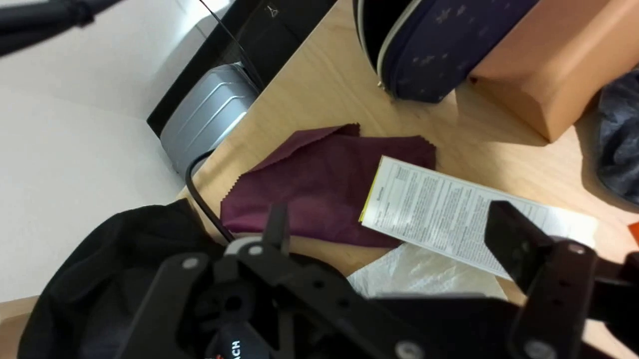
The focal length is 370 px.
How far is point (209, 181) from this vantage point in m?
0.351

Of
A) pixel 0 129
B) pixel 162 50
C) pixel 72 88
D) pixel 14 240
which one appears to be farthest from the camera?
pixel 162 50

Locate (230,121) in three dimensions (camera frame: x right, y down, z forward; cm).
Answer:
(-25.2, -16.3, 101.6)

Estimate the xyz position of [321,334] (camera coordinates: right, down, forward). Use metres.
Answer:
(0.000, 0.035, 0.083)

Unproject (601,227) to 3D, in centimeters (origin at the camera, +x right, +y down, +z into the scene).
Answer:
(17.9, 3.0, 23.5)

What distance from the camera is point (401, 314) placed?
3.38 inches

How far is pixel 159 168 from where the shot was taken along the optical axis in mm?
1129

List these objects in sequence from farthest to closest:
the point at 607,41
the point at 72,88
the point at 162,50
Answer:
1. the point at 162,50
2. the point at 72,88
3. the point at 607,41

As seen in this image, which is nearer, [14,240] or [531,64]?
[531,64]

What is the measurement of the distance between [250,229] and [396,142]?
0.145 metres

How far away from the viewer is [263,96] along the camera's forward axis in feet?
1.105

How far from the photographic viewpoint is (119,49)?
1.051 m

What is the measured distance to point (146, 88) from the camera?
1.210m

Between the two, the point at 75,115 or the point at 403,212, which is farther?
the point at 75,115

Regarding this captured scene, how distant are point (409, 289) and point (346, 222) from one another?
0.225 feet

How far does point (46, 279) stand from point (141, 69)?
756 millimetres

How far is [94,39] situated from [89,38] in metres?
0.012

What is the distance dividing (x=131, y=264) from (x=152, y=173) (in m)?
0.874

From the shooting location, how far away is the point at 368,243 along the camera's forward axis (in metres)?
0.286

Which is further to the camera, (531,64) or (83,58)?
(83,58)

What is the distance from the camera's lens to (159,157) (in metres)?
1.178

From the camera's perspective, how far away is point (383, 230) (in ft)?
0.822

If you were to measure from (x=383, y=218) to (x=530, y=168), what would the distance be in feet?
0.352
